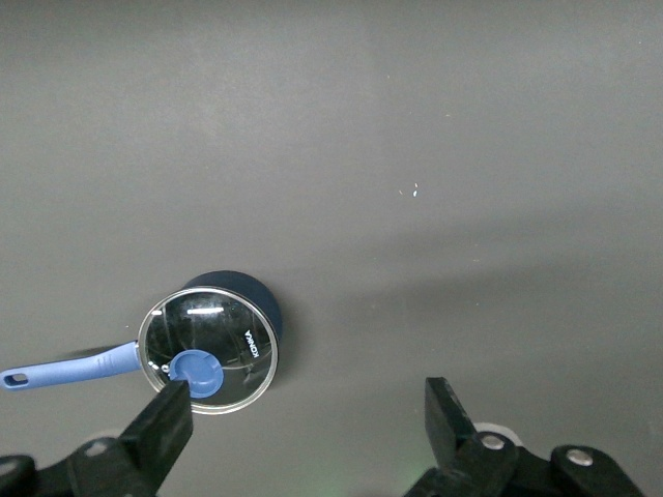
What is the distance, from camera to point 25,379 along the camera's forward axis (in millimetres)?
535

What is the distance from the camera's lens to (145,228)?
21.16 inches

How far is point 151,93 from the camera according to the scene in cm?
49.6

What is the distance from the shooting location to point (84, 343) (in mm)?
578

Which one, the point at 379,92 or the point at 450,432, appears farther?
the point at 379,92

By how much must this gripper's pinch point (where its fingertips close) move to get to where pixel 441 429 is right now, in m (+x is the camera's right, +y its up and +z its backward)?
(0.044, 0.006, 0.037)

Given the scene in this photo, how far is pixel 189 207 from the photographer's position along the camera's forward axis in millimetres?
531

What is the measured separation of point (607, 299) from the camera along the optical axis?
56.3 centimetres

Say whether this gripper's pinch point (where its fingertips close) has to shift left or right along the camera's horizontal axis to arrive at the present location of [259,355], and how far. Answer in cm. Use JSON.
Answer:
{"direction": "left", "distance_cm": 8.1}

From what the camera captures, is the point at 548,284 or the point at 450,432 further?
the point at 548,284

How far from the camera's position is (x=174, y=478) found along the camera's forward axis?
636mm

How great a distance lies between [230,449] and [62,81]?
0.564 m

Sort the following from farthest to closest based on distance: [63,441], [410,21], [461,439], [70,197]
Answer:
[63,441] > [70,197] > [410,21] > [461,439]

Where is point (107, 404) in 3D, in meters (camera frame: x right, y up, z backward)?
(-0.344, -0.229, -0.601)

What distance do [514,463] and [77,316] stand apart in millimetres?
626

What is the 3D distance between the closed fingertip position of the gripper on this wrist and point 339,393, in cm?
45.9

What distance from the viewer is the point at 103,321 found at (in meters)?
0.570

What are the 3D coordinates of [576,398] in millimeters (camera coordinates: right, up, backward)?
(365, -219, -600)

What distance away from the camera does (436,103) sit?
0.499m

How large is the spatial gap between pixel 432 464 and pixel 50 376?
56.1cm

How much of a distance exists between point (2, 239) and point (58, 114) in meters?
0.192

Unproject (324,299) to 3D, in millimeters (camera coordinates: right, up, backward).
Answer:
(-14, -65, -562)

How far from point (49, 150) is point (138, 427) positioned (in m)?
0.536

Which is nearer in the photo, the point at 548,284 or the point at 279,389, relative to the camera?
the point at 548,284

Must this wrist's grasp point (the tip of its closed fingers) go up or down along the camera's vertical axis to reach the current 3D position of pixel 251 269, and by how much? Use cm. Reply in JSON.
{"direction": "up", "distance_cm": 3.9}

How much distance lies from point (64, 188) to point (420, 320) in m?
0.512

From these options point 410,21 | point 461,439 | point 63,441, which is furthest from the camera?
point 63,441
